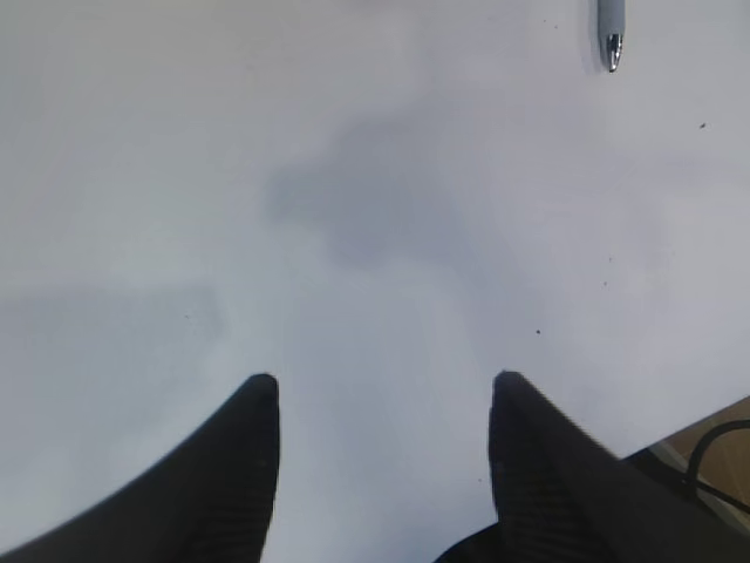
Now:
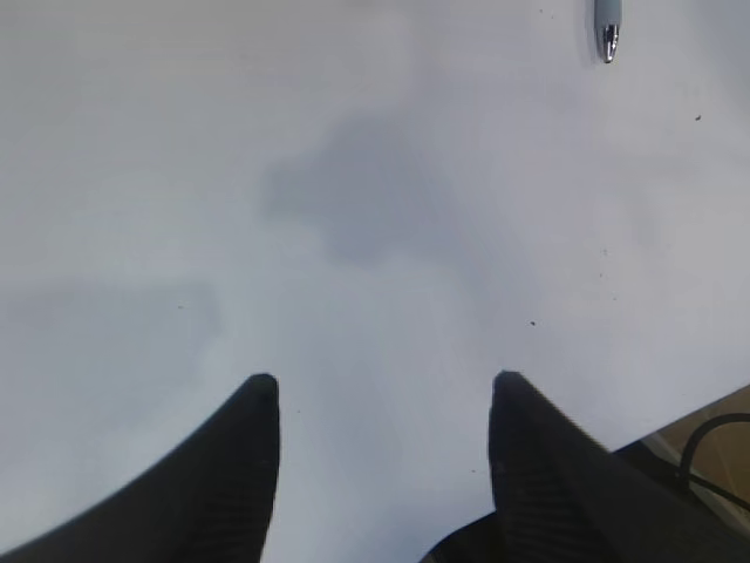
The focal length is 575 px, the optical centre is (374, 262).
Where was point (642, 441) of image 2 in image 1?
[650, 449]
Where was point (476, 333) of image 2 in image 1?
[481, 340]
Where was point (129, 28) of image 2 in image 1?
[137, 40]
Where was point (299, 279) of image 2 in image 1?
[305, 287]
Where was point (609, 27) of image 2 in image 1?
[613, 36]
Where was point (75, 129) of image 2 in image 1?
[84, 139]
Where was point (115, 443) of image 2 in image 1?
[122, 450]
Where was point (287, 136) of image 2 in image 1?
[293, 145]
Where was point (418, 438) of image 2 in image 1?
[424, 445]
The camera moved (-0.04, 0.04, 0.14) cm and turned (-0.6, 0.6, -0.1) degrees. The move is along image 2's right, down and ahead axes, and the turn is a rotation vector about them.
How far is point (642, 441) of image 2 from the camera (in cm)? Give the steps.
In image 1: (650, 449)
Lens distortion: small
Without the rotation = (650, 449) rotated by (0.6, -0.6, 0.1) degrees = (641, 442)
Shift in x = 641 - 642 = -1 px, too small to triangulate
Estimated depth: about 25.6 cm
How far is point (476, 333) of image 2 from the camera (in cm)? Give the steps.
In image 1: (481, 340)
Lens distortion: small
Without the rotation = (481, 340) rotated by (0.6, -0.6, 0.1) degrees = (475, 334)
Shift in x = 475 - 476 = -1 px, too small to triangulate
Estimated depth: about 24.6 cm
